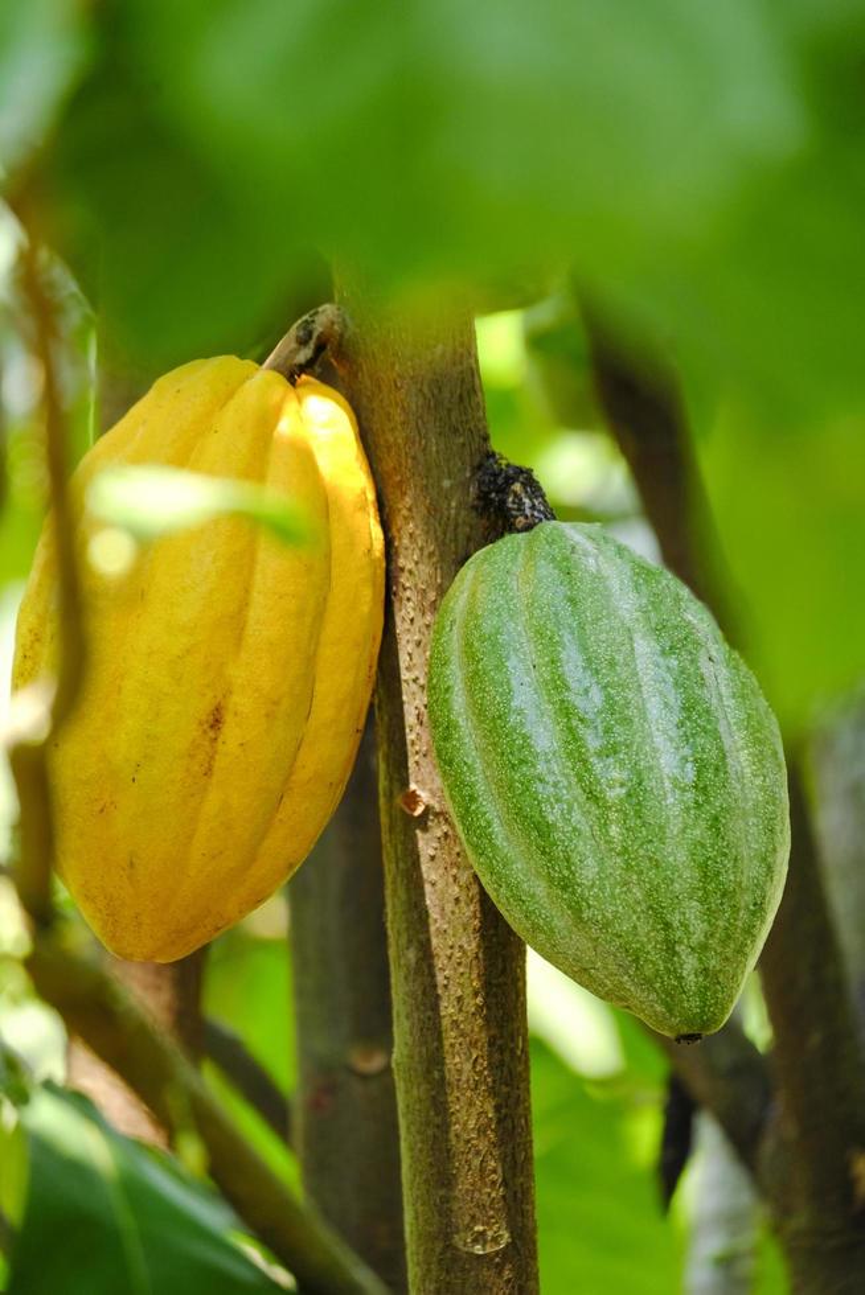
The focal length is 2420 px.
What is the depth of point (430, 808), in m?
0.711
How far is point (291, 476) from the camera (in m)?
0.720
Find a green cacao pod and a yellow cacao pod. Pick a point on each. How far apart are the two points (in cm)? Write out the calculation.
Green cacao pod: at (611, 772), depth ≈ 65.2 cm
Yellow cacao pod: at (214, 664), depth ≈ 69.7 cm
Difference in the image plane ≈ 11.5 cm
Depth difference = 69.7 − 65.2 = 4.5 cm
Distance = √(difference in the image plane² + depth difference²) = √(11.5² + 4.5²) = 12.3 cm
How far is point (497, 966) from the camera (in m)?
0.701
